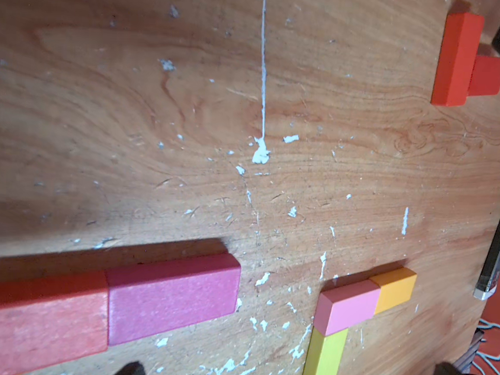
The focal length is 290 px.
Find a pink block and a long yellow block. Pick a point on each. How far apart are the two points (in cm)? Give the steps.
Pink block: at (171, 295), depth ≈ 13.3 cm
Long yellow block: at (324, 353), depth ≈ 23.3 cm
Offset in the image plane ≈ 10.8 cm
Depth offset = 23.3 - 13.3 = 10.0 cm
Total distance = √(offset in the image plane² + depth offset²) = √(10.8² + 10.0²) = 14.7 cm
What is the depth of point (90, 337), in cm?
11.7
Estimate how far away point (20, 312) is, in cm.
10.1
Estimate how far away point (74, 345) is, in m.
0.114
